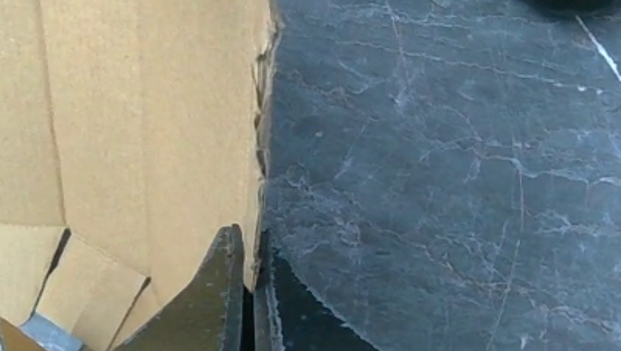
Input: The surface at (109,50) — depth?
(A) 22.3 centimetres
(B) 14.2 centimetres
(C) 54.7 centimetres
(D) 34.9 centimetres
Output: A
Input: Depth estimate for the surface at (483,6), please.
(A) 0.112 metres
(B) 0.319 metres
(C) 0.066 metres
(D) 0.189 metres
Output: B
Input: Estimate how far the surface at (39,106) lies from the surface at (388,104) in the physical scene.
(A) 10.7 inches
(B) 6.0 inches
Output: B
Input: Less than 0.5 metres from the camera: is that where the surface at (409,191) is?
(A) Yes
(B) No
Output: A
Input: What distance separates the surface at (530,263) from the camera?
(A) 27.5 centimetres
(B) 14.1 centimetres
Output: A
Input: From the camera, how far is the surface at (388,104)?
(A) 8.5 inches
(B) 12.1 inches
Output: B
